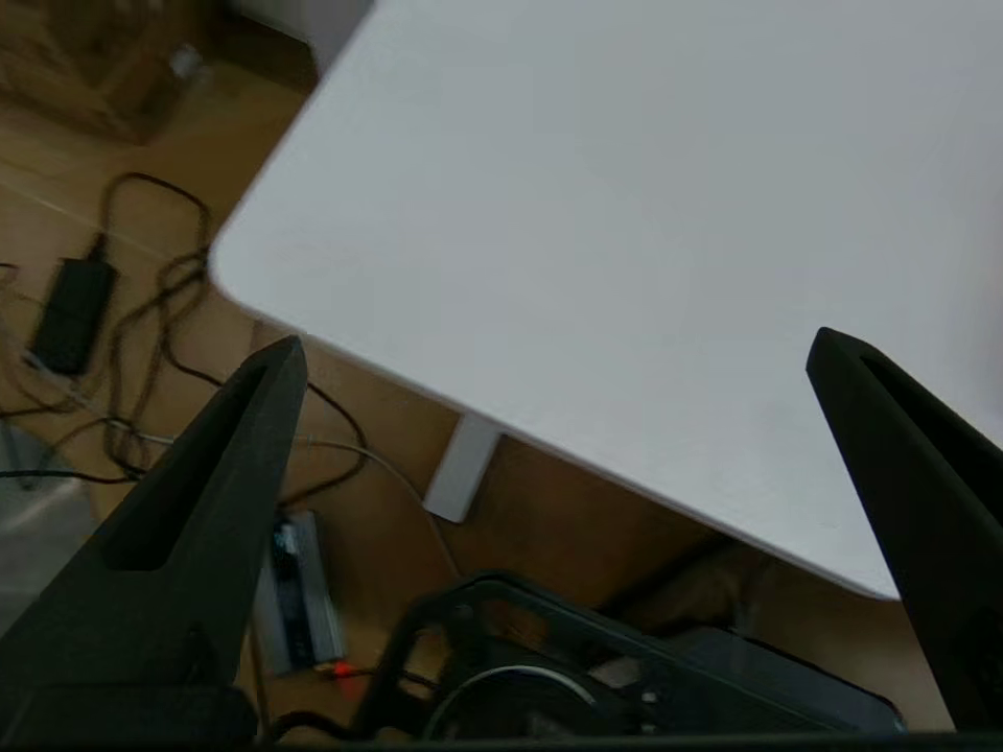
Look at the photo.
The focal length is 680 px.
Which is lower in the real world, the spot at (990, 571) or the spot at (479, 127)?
the spot at (479, 127)
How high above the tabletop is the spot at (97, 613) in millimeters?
264 mm
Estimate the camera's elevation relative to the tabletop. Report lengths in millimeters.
340 mm
